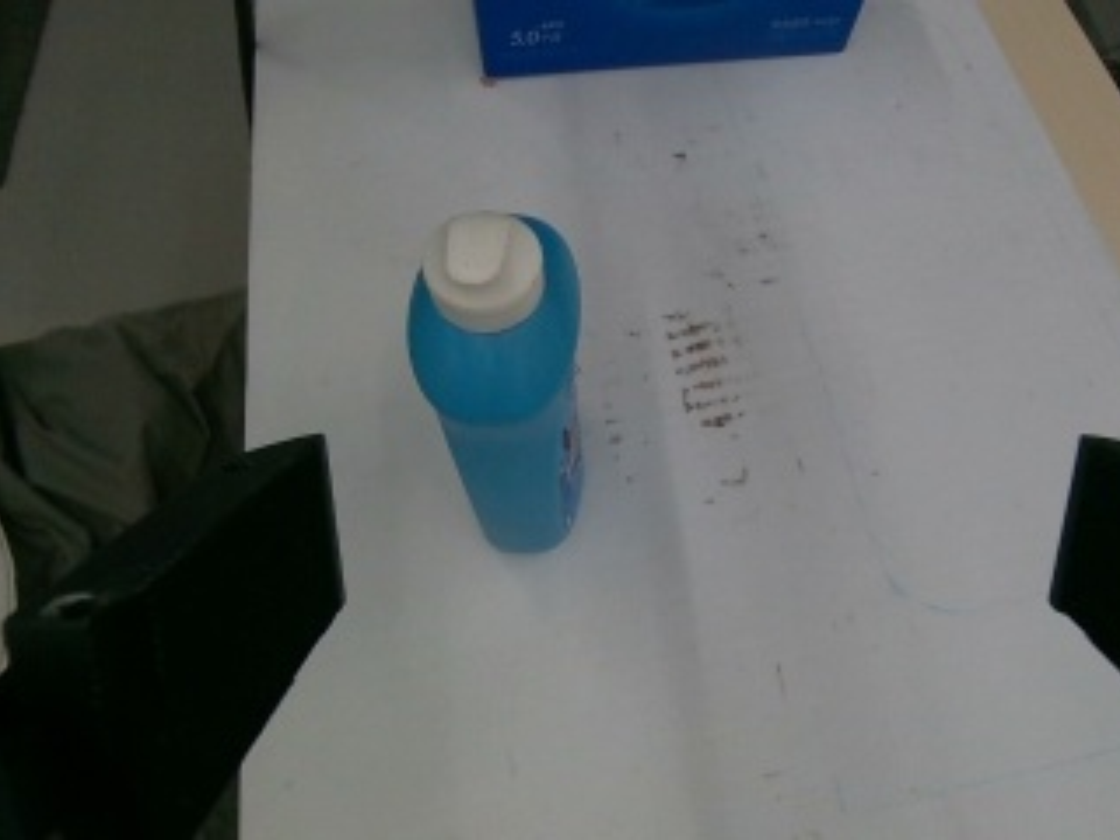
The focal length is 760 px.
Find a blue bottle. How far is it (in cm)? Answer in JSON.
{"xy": [495, 299], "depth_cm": 20.5}
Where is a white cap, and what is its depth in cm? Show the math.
Pixel: (484, 253)
Edge pixels: (425, 273), (540, 273)
Size in pixels = 540 - 425 = 115 px
Real size ~ 3.1 cm
Depth = focal length * real size / size in pixels = 760 * 3.1 / 115 = 20.5 cm
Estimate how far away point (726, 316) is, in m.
0.426
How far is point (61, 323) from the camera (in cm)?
113.4
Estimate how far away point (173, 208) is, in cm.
122.2
